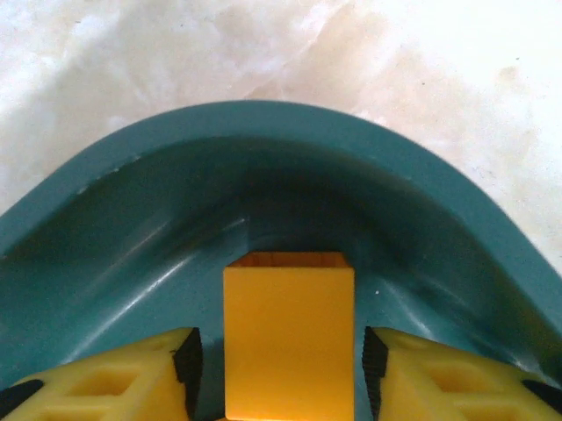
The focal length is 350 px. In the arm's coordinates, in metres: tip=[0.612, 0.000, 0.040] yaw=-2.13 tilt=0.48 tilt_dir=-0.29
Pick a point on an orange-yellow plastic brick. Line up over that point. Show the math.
Orange-yellow plastic brick: pixel (288, 324)
Spot straight below the gripper: (283, 344)
Error right in the image ≈ 0.003 m
Error up in the image ≈ 0.009 m
Image right, in the arm's axes = (cos(yaw), sin(yaw)) = (cos(-2.13), sin(-2.13)) = (-0.531, -0.848)
Image up, in the arm's axes = (-sin(yaw), cos(yaw)) = (0.848, -0.531)
Move = error right × image right + error up × image up = 0.003 × (-0.531, -0.848) + 0.009 × (0.848, -0.531) = (0.006, -0.007) m
Target = tip + move = (0.612, 0.000) + (0.006, -0.007) = (0.618, -0.007) m
Distance to move = √(0.006² + (-0.007)²) = 0.009 m
Lined up before the move (within 0.02 m)? 0.009 < 0.02, so yes
